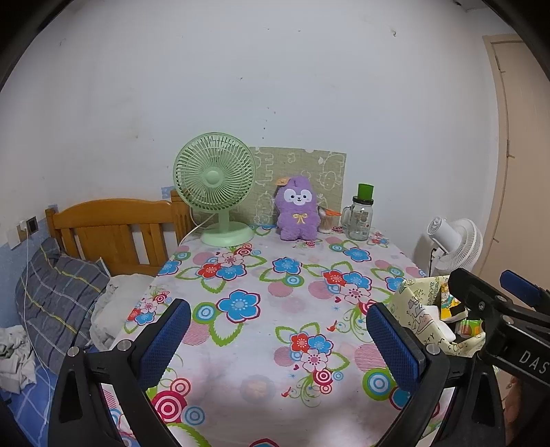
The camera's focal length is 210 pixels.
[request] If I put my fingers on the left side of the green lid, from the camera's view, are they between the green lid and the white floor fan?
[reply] no
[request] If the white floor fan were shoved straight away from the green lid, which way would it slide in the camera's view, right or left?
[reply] right
